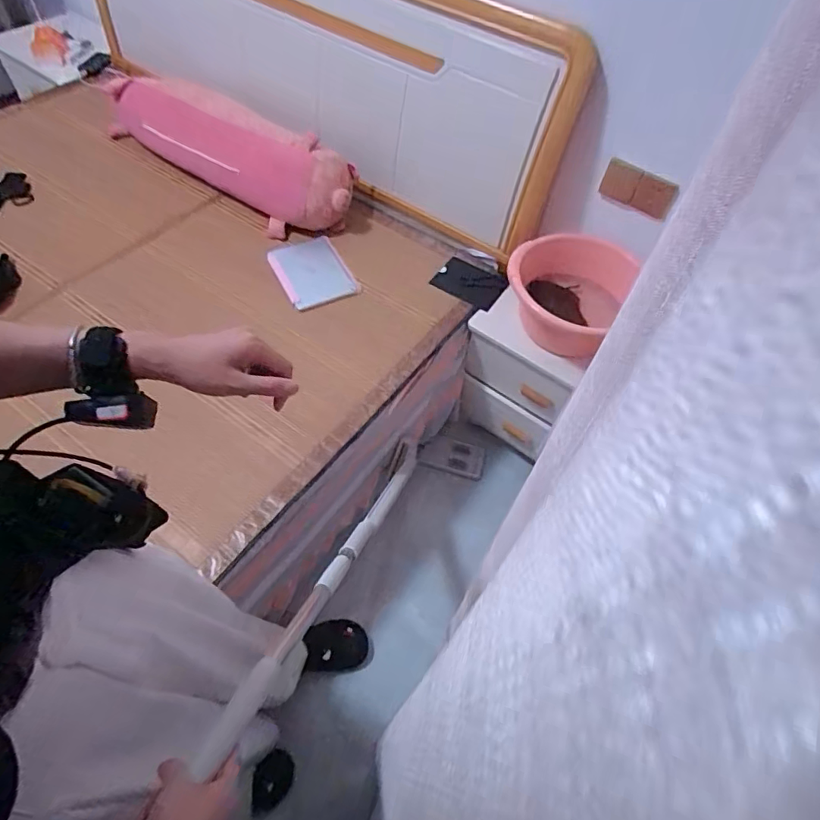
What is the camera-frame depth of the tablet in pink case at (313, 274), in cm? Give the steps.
Edge pixels: (296, 243), (329, 303)
Real size across the view ≈ 19.0 cm
Apparent size = √((329 - 296)² + (303 - 243)²) = 68 px
Focal length ≈ 520 px
Distance = focal length · real size / apparent size = 520 · 19.0 / 68 = 145.3 cm
